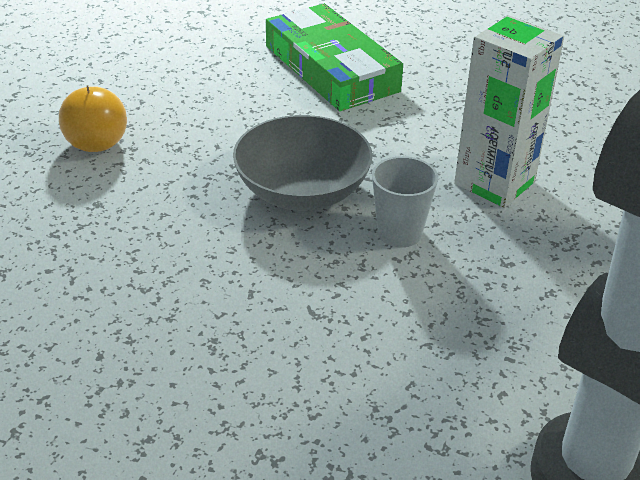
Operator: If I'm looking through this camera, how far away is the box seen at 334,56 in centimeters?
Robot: 129 cm.
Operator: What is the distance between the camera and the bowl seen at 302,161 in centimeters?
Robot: 117 cm.
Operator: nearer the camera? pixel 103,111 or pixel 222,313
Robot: Pixel 222,313.
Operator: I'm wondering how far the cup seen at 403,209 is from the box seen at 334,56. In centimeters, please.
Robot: 36 cm.
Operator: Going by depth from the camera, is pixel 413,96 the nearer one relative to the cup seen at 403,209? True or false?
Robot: False.
